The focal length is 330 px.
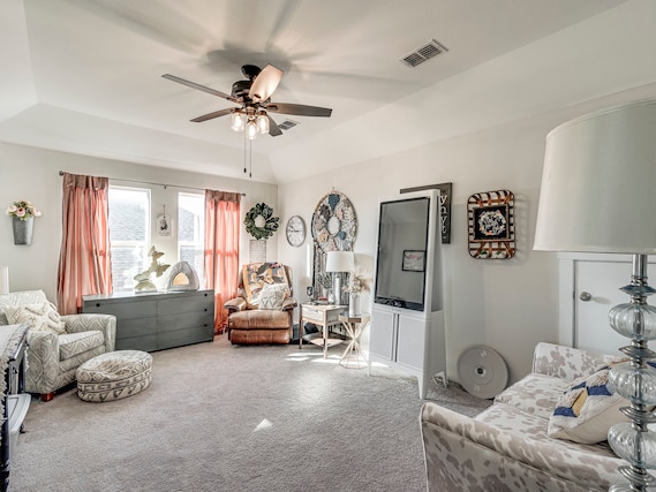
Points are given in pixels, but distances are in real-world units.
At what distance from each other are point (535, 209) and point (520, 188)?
0.22 metres

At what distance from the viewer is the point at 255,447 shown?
2.20 meters

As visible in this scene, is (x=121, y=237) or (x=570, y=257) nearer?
(x=570, y=257)

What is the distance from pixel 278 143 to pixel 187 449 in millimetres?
3790

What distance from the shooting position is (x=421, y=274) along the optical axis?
312cm

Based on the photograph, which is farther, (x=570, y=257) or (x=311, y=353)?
(x=311, y=353)

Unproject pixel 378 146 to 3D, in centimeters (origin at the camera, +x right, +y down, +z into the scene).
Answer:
(61, -119, 393)

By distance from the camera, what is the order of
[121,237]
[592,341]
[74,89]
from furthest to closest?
[121,237], [74,89], [592,341]

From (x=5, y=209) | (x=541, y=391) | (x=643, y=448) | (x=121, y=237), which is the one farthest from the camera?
(x=121, y=237)

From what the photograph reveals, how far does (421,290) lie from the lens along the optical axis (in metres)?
3.08

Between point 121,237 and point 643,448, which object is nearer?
point 643,448

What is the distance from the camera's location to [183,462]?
205 centimetres

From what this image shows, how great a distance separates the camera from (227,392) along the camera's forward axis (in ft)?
9.96

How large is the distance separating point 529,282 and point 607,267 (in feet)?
1.74

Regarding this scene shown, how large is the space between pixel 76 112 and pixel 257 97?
2512 millimetres

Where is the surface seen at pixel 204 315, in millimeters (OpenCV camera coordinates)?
(-1727, 969, 4596)

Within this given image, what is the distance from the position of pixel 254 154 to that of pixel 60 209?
8.37ft

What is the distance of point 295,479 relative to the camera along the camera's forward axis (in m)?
1.90

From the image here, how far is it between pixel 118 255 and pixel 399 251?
12.1 feet

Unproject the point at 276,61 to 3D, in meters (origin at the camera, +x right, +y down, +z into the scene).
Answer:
(-0.40, -1.42, 2.51)

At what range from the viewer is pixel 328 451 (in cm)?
217

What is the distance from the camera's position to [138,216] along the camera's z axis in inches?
179

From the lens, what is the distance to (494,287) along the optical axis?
117 inches
